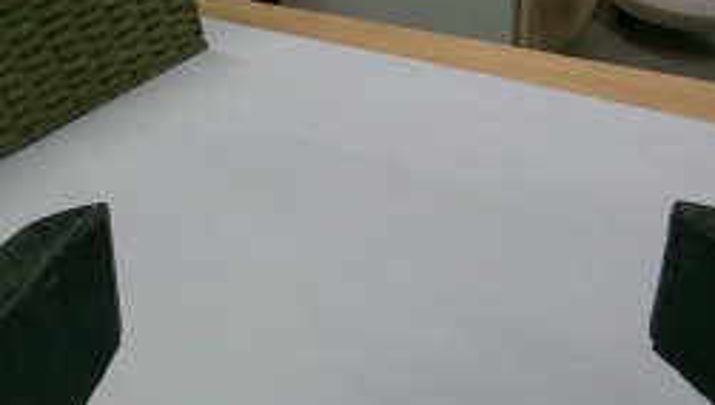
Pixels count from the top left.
**Question:** What depth does the camera see point x=223, y=181 at?
**Answer:** Approximately 0.405 m

**Question:** Checking: how far is point x=556, y=226 from my camera right now?
**Answer:** Approximately 0.340 m

**Question:** At what distance from the camera does point x=12, y=24 appear?
**Answer:** Approximately 0.429 m

**Question:** please estimate depth for point x=340, y=218
**Answer:** Approximately 0.363 m

**Question:** distance from point x=434, y=78 to point x=223, y=181?
**Answer:** Approximately 0.189 m

**Question:** Measure point x=556, y=226 to point x=12, y=24, straight line.
**Answer:** Approximately 0.392 m

**Question:** Point x=434, y=78 vs point x=306, y=318: is the first one farther from the camera? (Y/N)
**Answer:** Y

